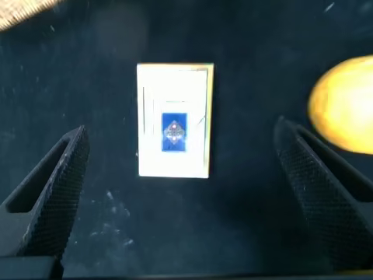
Need depth of the fruit at pixel (364, 105) from the camera. Use a full sentence. Answer: The fruit at pixel (364, 105) is at a depth of 175 millimeters.
camera to the card box at pixel (174, 120) distance pls
Use a full sentence. Answer: The distance from the camera to the card box at pixel (174, 120) is 210 millimeters.
Between the fruit at pixel (364, 105) and the card box at pixel (174, 120), what's the distance? Use a full sentence. Answer: The fruit at pixel (364, 105) and the card box at pixel (174, 120) are 131 millimeters apart.
What is the distance between the camera and the spot at (266, 125)? Use a full sentence. Answer: Along the camera's viewing axis, the spot at (266, 125) is 230 millimeters out.
Give an estimate of the distance between the spot at (370, 68) and the spot at (107, 82). Use a full sentence. Answer: The direct distance between the spot at (370, 68) and the spot at (107, 82) works out to 197 millimeters.
distance from camera to the spot at (52, 197)? Use a full sentence. Answer: The spot at (52, 197) appears at a camera distance of 77 millimeters.
What's the range from the camera to the spot at (350, 25)? Use a full sentence. Answer: Looking through the camera, the spot at (350, 25) is about 212 millimeters away.
Is the spot at (107, 82) more in the foreground than the spot at (370, 68)? Reply YES or NO. Answer: NO.
